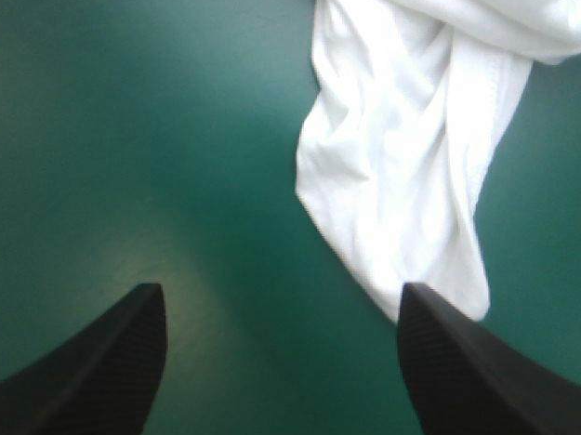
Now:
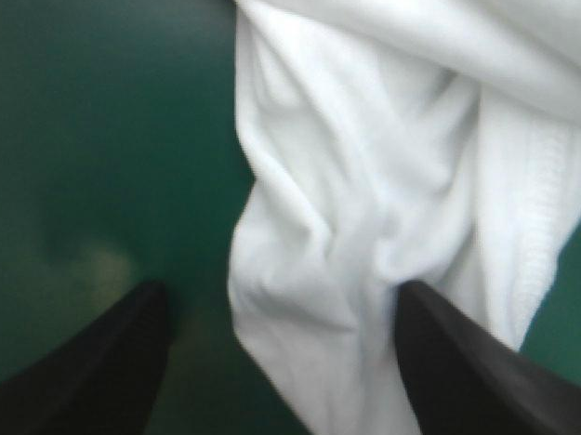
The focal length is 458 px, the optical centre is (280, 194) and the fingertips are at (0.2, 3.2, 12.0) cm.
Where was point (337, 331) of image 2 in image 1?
[360, 179]
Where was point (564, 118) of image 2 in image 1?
[499, 47]
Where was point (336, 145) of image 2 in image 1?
[368, 55]
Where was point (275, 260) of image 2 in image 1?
[327, 132]
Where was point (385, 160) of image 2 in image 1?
[397, 76]
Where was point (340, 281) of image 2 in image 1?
[364, 142]
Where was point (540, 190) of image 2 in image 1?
[485, 93]
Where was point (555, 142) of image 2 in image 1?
[493, 63]
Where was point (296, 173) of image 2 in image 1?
[343, 79]
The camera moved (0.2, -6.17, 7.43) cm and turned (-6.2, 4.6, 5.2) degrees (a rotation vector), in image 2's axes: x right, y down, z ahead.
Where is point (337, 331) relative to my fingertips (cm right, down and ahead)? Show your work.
Same point in image 1: (360, 179)
Lens distortion: small
Corrected for the turn = (360, 179) rotated by (6.2, -4.6, -5.2) degrees = (319, 124)
Disparity in y = 124 - 331 = -207 px
Pixels from centre = 124 - 194 = -70 px
Depth = (focal length * move down - pixels from centre * move ahead) / disparity = (458 * (-6.17) - (-70) * 7.43) / (-207) = (-2825.86 - (-520.1)) / (-207) = -2305.76 / (-207) = 11.1 cm
Right of the camera = (x - centre x) * depth / focal length = (337 - 280) * 11.1 / 458 = 1.4 cm
Down from the camera = (y - centre y) * depth / focal length = (331 - 194) * 11.1 / 458 = 3.3 cm
Offset = (right, down, depth) - fingertips = (1.4, 3.3, 11.1) - (0.2, 3.2, 12.0) = (1.2, 0.1, -0.9) cm
Is that point where the fingertips would close? yes
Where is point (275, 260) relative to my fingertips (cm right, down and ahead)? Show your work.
Same point in image 1: (327, 132)
Lens distortion: small
Corrected for the turn = (327, 132) rotated by (6.2, -4.6, -5.2) degrees = (283, 79)
Disparity in y = 79 - 260 = -181 px
Pixels from centre = 79 - 194 = -115 px
Depth = (focal length * move down - pixels from centre * move ahead) / disparity = (458 * (-6.17) - (-115) * 7.43) / (-181) = (-2825.86 - (-854.45)) / (-181) = -1971.41 / (-181) = 10.9 cm
Right of the camera = (x - centre x) * depth / focal length = (275 - 280) * 10.9 / 458 = -0.1 cm
Down from the camera = (y - centre y) * depth / focal length = (260 - 194) * 10.9 / 458 = 1.6 cm
Offset = (right, down, depth) - fingertips = (-0.1, 1.6, 10.9) - (0.2, 3.2, 12.0) = (-0.3, -1.6, -1.1) cm
Is that point where the fingertips would close? no
